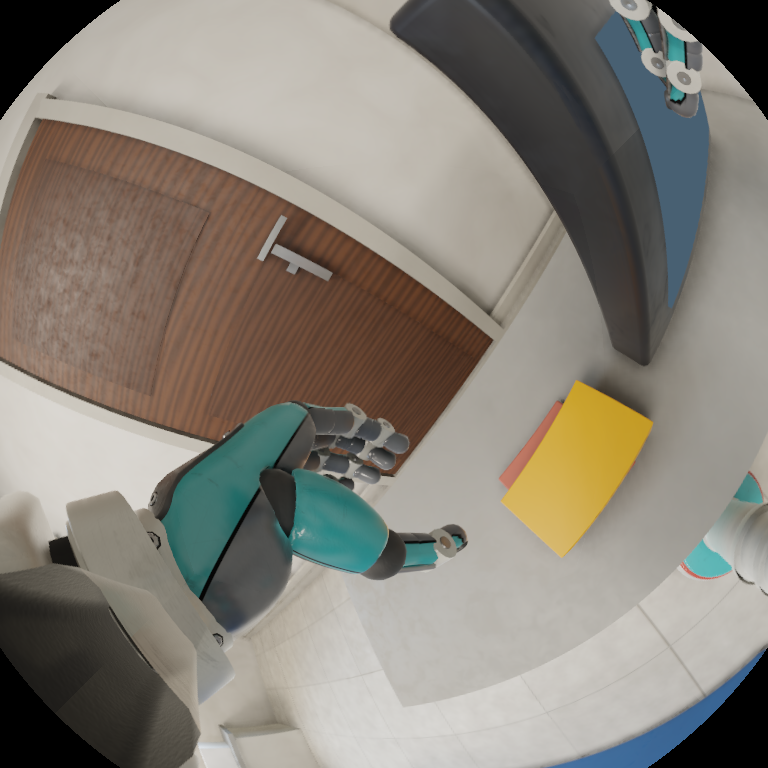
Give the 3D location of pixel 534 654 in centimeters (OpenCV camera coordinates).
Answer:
(19.0, 34.1, 19.8)

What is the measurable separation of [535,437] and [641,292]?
0.225 metres

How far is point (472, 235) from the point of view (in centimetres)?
102.5

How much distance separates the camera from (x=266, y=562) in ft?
0.134

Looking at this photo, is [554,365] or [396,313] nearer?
[554,365]

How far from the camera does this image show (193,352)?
0.782m

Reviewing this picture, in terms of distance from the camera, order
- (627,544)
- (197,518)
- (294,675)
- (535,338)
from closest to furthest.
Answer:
(197,518)
(627,544)
(535,338)
(294,675)

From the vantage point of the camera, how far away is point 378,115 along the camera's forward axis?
63.9 cm

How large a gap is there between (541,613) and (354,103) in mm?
1290

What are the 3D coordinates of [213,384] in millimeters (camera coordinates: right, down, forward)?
(-603, 2, 869)

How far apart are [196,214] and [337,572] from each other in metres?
2.291

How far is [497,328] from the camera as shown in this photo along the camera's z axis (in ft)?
4.088

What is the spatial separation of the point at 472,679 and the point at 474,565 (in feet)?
0.656

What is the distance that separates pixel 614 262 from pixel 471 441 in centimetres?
32.1

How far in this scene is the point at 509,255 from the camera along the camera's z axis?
114.7cm

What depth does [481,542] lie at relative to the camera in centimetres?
33.1

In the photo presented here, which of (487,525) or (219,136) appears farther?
(219,136)

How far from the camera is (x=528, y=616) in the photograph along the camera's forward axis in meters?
0.233

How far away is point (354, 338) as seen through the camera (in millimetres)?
1000

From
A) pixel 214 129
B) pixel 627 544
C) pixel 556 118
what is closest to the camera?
pixel 556 118

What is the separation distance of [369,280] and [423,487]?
0.711 meters

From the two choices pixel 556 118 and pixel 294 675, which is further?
pixel 294 675

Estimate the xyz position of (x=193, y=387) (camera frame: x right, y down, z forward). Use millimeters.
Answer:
(-676, 12, 839)
